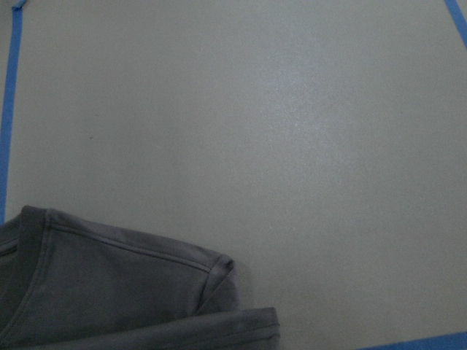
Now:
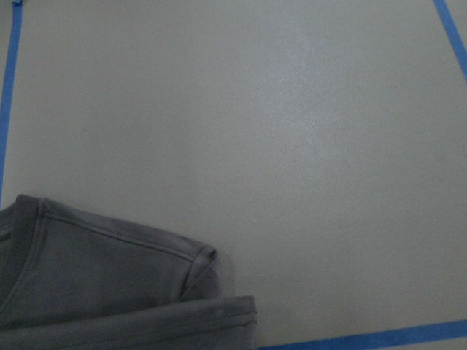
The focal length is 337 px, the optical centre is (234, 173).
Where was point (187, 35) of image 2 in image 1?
[195, 38]
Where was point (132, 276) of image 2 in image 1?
[146, 289]
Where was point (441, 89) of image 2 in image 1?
[457, 89]
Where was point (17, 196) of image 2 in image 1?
[23, 207]
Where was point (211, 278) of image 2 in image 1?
[228, 289]
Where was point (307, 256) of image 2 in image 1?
[327, 264]
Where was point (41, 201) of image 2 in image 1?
[48, 212]
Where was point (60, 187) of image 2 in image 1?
[68, 197]
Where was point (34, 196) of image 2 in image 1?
[40, 207]
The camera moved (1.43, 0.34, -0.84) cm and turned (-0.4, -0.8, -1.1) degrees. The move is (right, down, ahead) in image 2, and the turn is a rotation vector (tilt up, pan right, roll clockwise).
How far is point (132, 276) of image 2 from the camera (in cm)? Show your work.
Match in image 1: (146, 289)
Lens distortion: small
With the camera's turn undone = (146, 289) rotated by (0.4, 0.8, 1.1) degrees = (149, 284)
Disparity in x = 149 - 132 = 17 px
Pixels from centre = 149 - 234 = -85 px
Depth = (focal length · move right - pixels from centre · move ahead) / disparity = (337 · 1.43 - (-85) · (-0.84)) / 17 = (481.91 - 71.4) / 17 = 410.51 / 17 = 24.1 cm
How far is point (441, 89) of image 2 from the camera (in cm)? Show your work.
Match in image 1: (457, 89)
Lens distortion: small
With the camera's turn undone = (457, 89) rotated by (0.4, 0.8, 1.1) degrees = (466, 90)
Disparity in x = 466 - 441 = 25 px
Pixels from centre = 466 - 234 = 232 px
Depth = (focal length · move right - pixels from centre · move ahead) / disparity = (337 · 1.43 - 232 · (-0.84)) / 25 = (481.91 - (-194.88)) / 25 = 676.79 / 25 = 27.1 cm
